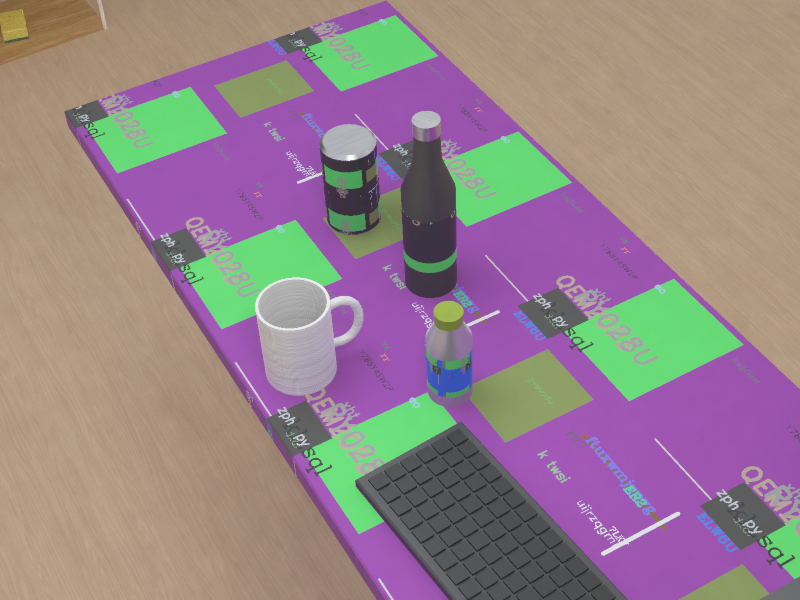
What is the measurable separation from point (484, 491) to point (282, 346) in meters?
0.26

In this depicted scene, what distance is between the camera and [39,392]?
240.6 cm

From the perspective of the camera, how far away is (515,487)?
130.4cm

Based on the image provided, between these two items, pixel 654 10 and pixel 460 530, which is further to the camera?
pixel 654 10

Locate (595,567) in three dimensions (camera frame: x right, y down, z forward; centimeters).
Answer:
(18.2, 24.9, 123.5)

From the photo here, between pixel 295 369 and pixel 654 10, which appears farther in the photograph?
pixel 654 10

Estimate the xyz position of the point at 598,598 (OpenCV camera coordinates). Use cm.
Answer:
(18.1, 27.2, 120.8)

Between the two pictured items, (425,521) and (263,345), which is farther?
(263,345)

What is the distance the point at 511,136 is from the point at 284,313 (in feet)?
1.49

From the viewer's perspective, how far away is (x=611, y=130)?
288.1 cm

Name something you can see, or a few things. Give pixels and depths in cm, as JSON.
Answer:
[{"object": "bottle", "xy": [449, 356], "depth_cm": 134.2}, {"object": "mug", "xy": [304, 347], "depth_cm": 136.7}]

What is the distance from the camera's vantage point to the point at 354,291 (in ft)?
5.01

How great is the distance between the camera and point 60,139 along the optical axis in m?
2.93

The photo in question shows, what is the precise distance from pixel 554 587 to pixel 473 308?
1.259 ft

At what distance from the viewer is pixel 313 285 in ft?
4.58

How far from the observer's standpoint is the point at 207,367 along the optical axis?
7.984 ft

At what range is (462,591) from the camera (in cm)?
121.9

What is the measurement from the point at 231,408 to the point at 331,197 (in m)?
0.89
